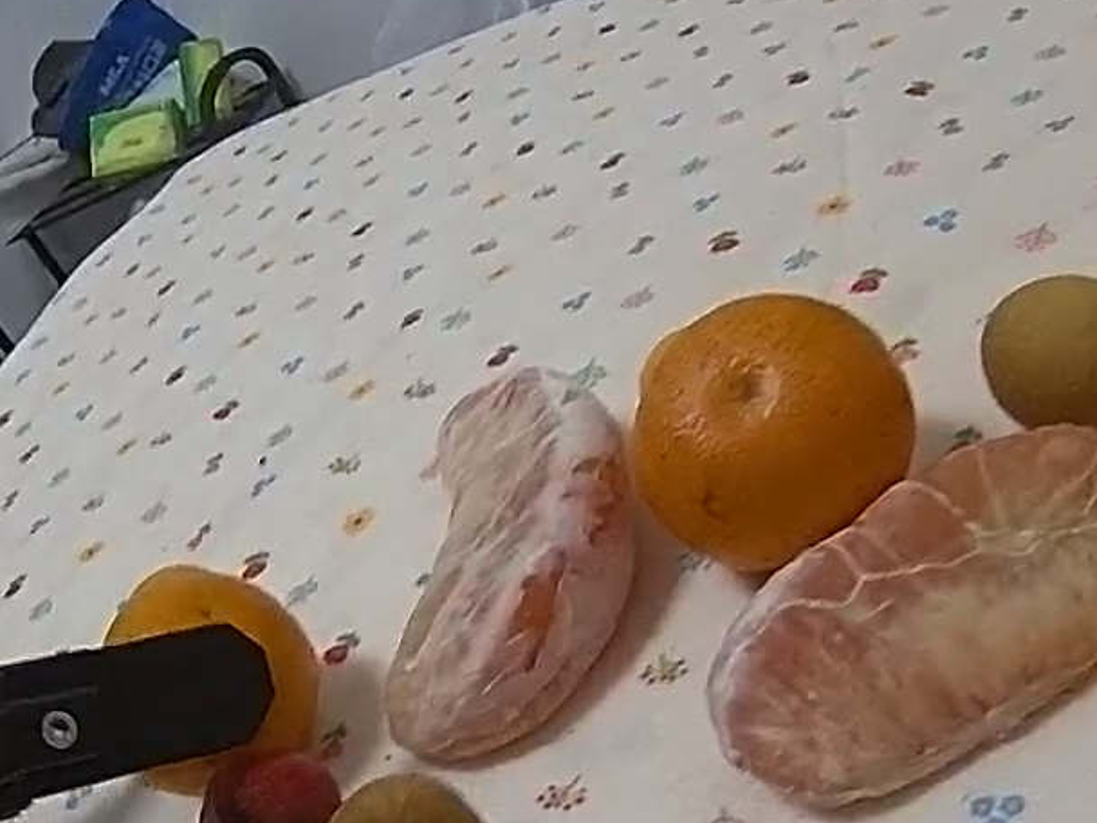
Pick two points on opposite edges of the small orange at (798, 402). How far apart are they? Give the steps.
Physical size ≈ 4.2 cm
Opposite edges: (646, 499), (884, 349)
Size in pixels = sqrt((884 - 646)^2 + (499 - 349)^2) = 281 px
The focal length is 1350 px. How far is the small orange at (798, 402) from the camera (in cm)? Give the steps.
Depth = focal length * physical size / size in pixels = 1350 * 4.2 / 281 = 20.2 cm
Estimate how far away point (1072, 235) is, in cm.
24.1
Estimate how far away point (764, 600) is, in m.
0.178
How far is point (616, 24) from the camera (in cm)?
45.0
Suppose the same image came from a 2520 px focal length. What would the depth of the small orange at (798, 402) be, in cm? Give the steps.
Depth = focal length * physical size / size in pixels = 2520 * 4.2 / 281 = 37.7 cm
